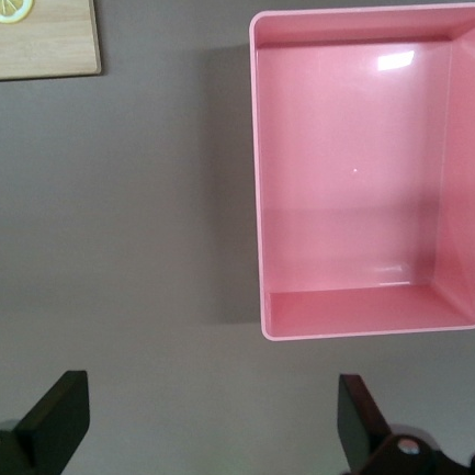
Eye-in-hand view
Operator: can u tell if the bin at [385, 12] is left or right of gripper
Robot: Confirmed: right.
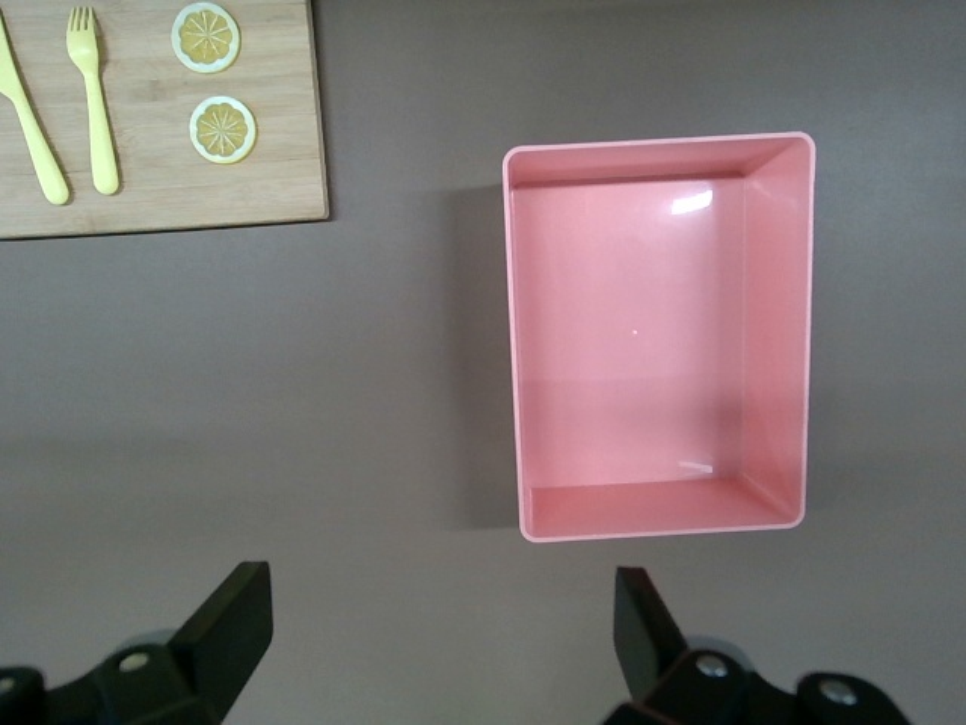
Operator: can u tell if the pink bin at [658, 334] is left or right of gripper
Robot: Confirmed: right.
